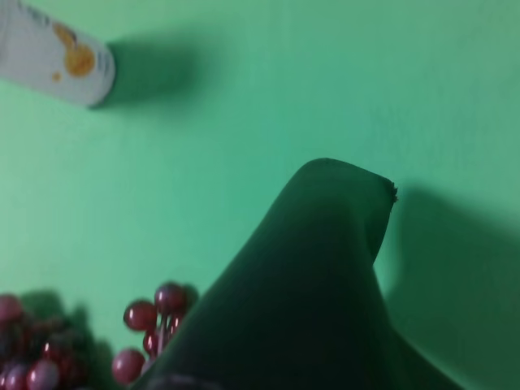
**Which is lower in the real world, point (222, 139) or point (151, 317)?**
Point (222, 139).

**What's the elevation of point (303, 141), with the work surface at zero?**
0 mm.

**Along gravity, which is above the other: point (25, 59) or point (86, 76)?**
Point (25, 59).

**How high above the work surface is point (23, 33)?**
73 mm.

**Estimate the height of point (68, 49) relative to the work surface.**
43 mm.

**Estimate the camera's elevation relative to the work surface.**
229 mm.

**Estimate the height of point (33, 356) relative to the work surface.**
30 mm.

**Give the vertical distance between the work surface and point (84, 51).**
31 mm.

